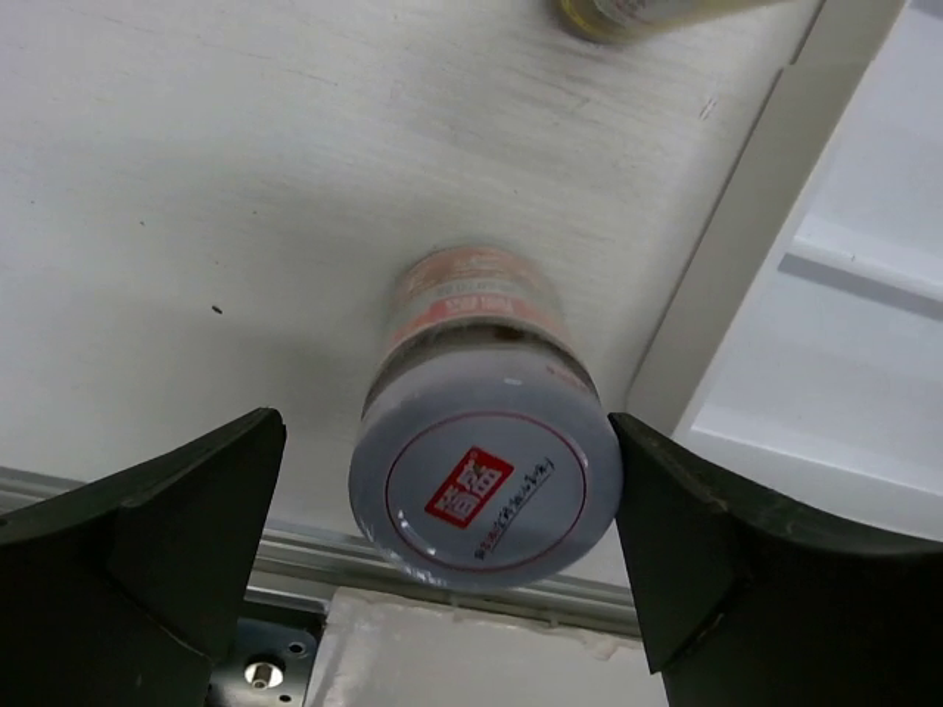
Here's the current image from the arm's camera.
With respect to the fingers, the jar seen at (486,464) is located on the right.
